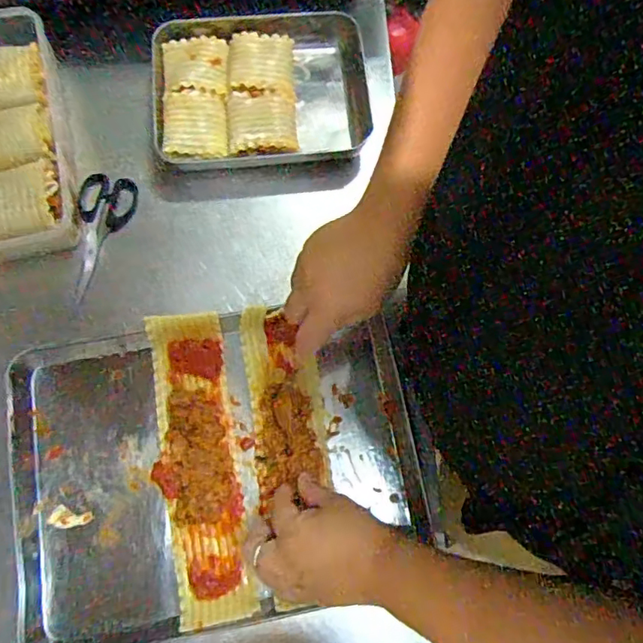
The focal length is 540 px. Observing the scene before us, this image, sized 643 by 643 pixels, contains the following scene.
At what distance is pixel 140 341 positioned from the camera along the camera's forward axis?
0.588 metres

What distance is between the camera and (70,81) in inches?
24.15

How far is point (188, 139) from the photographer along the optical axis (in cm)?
61.9

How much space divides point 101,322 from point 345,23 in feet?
1.531

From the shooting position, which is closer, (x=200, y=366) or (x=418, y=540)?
(x=418, y=540)

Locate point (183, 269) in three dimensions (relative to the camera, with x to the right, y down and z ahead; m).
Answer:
(-0.160, -0.061, 0.629)

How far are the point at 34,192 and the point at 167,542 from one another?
383mm

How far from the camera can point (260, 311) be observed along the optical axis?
1.922 feet

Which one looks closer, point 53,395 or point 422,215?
point 422,215

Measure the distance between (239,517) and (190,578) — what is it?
2.80 inches

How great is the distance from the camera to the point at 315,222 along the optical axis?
630mm

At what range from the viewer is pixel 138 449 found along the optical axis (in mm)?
560

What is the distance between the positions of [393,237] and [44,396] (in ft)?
1.296

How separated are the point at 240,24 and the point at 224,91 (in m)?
0.087

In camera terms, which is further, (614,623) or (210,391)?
(210,391)

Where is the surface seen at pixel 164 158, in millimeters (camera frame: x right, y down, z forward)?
(-178, -184, 612)

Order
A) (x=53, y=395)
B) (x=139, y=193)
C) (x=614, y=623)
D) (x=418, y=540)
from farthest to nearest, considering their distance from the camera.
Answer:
1. (x=139, y=193)
2. (x=53, y=395)
3. (x=418, y=540)
4. (x=614, y=623)

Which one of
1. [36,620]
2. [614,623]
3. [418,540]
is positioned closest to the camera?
[614,623]

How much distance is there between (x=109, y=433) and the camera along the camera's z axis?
1.857 ft

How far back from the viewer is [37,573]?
20.59 inches

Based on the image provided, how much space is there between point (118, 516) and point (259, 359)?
0.211m

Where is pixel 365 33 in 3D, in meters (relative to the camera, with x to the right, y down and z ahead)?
(0.056, -0.369, 0.693)

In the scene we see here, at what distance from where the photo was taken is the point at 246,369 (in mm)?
586
